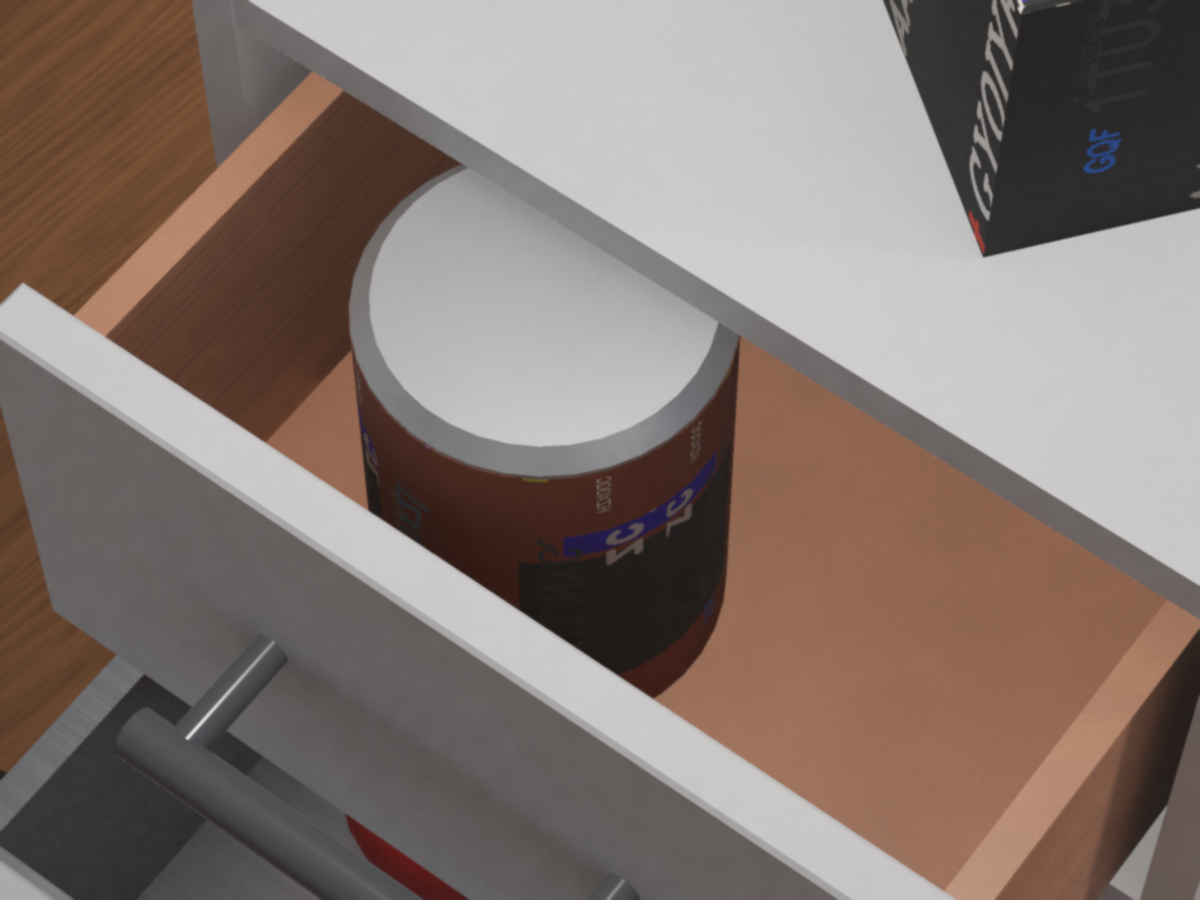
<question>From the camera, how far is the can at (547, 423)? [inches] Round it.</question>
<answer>27 in</answer>
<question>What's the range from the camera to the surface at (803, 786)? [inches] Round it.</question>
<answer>31 in</answer>
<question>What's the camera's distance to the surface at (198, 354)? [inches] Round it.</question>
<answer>30 in</answer>
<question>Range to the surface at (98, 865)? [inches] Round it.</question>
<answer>34 in</answer>
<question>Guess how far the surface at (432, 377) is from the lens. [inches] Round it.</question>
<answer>28 in</answer>
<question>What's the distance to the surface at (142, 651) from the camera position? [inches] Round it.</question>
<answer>31 in</answer>
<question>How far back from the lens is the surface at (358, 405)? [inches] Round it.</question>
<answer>29 in</answer>
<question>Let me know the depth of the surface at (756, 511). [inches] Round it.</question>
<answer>32 in</answer>
